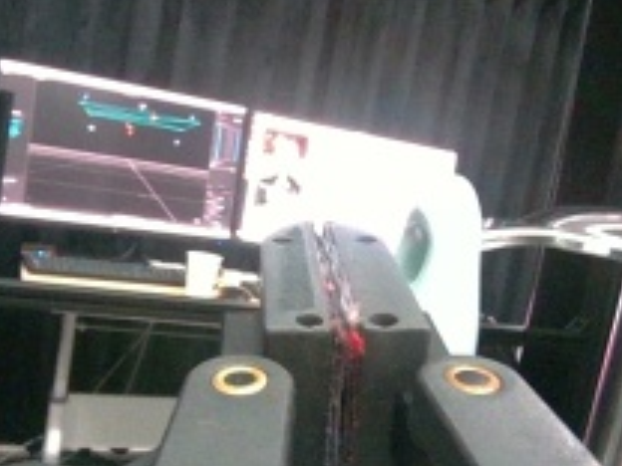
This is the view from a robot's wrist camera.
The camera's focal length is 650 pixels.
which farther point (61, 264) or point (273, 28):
Point (273, 28).
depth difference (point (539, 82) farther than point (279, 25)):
0.51 meters.
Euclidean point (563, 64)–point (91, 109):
1.93 meters.
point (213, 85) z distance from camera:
2.03 meters.
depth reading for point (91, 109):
1.47 meters.
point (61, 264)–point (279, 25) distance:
1.13 meters.
